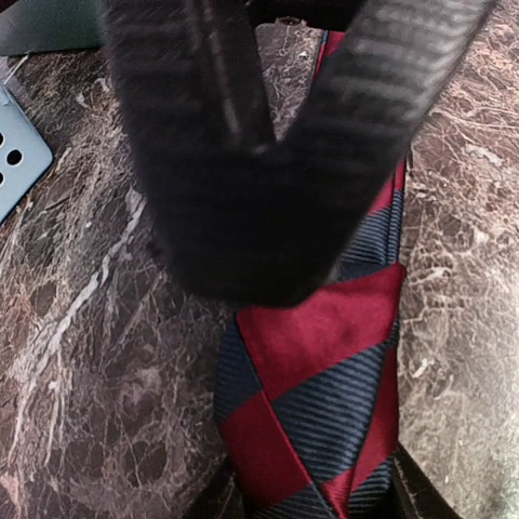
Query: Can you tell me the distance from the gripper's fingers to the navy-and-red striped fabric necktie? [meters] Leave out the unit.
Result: 0.038
